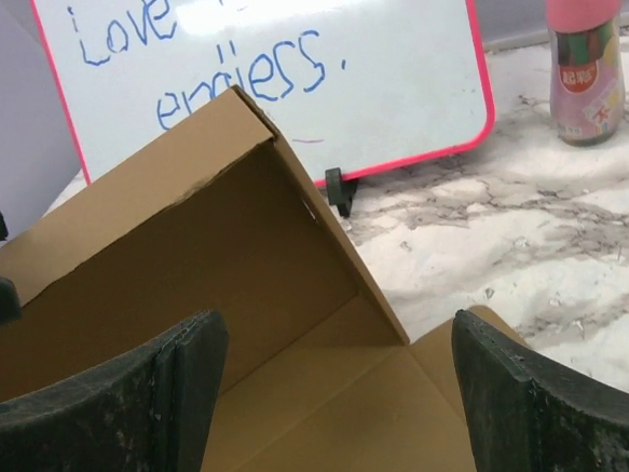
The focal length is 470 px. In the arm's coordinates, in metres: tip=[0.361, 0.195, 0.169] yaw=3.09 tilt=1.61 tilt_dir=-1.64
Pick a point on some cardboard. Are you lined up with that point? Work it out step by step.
Cardboard: at (203, 229)
Going straight down, the gripper lands at: (452, 471)
Gap right in the image ≈ -0.091 m
Gap up in the image ≈ 0.097 m
Image right, in the arm's axes = (cos(yaw), sin(yaw)) = (cos(3.09), sin(3.09)) = (-0.999, 0.052)
Image up, in the arm's axes = (-sin(yaw), cos(yaw)) = (-0.052, -0.999)
Move = gap right × image right + gap up × image up = -0.091 × (-0.999, 0.052) + 0.097 × (-0.052, -0.999) = (0.086, -0.102) m
Target = tip + move = (0.361, 0.195) + (0.086, -0.102) = (0.447, 0.093) m
Distance to move = √(0.086² + (-0.102)²) = 0.133 m
Lined up (within 0.02 m)? 0.133 ≥ 0.02, so no
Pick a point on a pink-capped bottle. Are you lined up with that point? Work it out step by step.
Pink-capped bottle: at (587, 75)
Going straight down, the gripper lands at: (452, 471)
Gap right in the image ≈ 0.139 m
Gap up in the image ≈ 0.212 m
Image right, in the arm's axes = (cos(yaw), sin(yaw)) = (cos(3.09), sin(3.09)) = (-0.999, 0.052)
Image up, in the arm's axes = (-sin(yaw), cos(yaw)) = (-0.052, -0.999)
Move = gap right × image right + gap up × image up = 0.139 × (-0.999, 0.052) + 0.212 × (-0.052, -0.999) = (-0.150, -0.205) m
Target = tip + move = (0.361, 0.195) + (-0.150, -0.205) = (0.211, -0.010) m
Distance to move = √((-0.150)² + (-0.205)²) = 0.254 m
Lined up (within 0.02 m)? 0.254 ≥ 0.02, so no
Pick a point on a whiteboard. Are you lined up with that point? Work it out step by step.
Whiteboard: at (361, 70)
Going straight down, the gripper lands at: (452, 471)
Gap right in the image ≈ -0.008 m
Gap up in the image ≈ 0.278 m
Image right, in the arm's axes = (cos(yaw), sin(yaw)) = (cos(3.09), sin(3.09)) = (-0.999, 0.052)
Image up, in the arm's axes = (-sin(yaw), cos(yaw)) = (-0.052, -0.999)
Move = gap right × image right + gap up × image up = -0.008 × (-0.999, 0.052) + 0.278 × (-0.052, -0.999) = (-0.006, -0.278) m
Target = tip + move = (0.361, 0.195) + (-0.006, -0.278) = (0.355, -0.083) m
Distance to move = √((-0.006)² + (-0.278)²) = 0.278 m
Lined up (within 0.02 m)? 0.278 ≥ 0.02, so no
